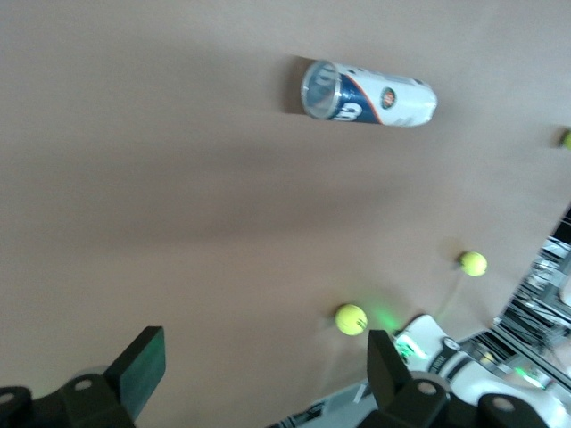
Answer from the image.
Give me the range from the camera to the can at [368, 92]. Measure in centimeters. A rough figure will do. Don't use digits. forty-five centimetres
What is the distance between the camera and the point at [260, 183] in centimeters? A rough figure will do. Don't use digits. fifty-two centimetres
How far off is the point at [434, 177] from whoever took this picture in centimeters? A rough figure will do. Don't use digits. seventy-five centimetres
